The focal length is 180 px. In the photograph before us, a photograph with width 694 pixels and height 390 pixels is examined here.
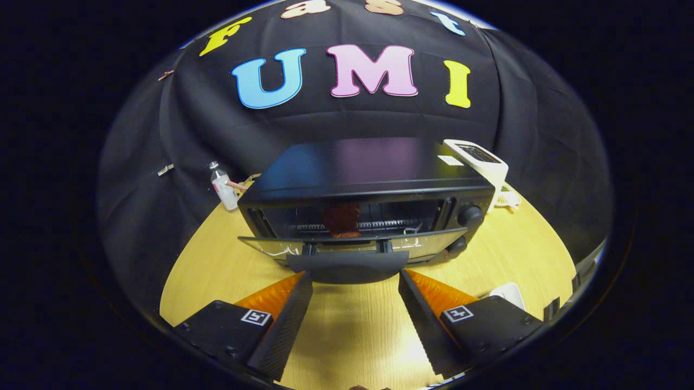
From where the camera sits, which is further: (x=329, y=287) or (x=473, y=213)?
(x=329, y=287)

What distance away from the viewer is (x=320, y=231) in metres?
0.336

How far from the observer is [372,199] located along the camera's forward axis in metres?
0.186

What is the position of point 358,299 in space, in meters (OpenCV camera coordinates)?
(0.010, 0.184, 0.253)

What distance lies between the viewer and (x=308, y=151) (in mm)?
310

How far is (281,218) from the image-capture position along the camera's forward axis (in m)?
0.283

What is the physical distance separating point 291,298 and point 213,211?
0.620 m

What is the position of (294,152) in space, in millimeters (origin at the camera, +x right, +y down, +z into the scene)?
(-111, -110, 317)

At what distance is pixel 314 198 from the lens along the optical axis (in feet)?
0.614

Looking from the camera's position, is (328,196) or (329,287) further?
(329,287)

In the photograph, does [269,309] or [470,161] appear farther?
[470,161]

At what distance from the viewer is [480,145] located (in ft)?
2.420

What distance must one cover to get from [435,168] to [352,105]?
0.541m

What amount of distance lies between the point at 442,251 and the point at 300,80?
2.460 ft

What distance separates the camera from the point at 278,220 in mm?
274

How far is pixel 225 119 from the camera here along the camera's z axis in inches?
20.46

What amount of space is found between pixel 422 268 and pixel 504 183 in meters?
0.517

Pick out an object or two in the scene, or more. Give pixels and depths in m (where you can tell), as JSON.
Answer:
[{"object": "round wooden table", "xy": [217, 271], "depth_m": 0.296}, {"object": "black toaster oven", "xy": [368, 179], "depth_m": 0.204}, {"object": "small clear bottle", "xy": [224, 186]}, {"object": "dark handle", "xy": [347, 267]}]
